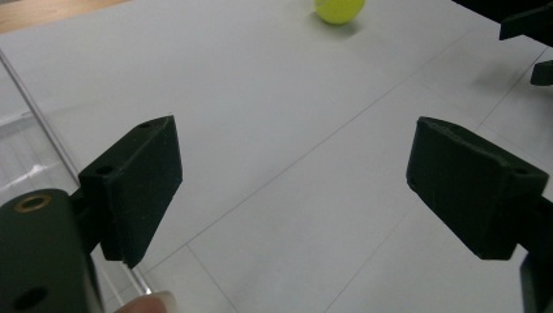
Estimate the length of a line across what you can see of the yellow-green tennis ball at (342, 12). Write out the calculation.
Actual size ≈ 5.0 cm
Opposite edges: (317, 12), (358, 12)
Apparent size = 358 - 317 = 41 px
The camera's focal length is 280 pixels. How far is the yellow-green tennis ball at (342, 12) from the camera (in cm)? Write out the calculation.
Distance from the camera = focal length * actual size / apparent size = 280 * 5.0 / 41 = 34.1 cm
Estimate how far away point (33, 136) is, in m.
0.22
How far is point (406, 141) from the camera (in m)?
0.27
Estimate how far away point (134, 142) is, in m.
0.08
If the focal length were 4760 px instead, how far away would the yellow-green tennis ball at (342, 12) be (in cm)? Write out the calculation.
Distance from the camera = focal length * actual size / apparent size = 4760 * 5.0 / 41 = 580.5 cm
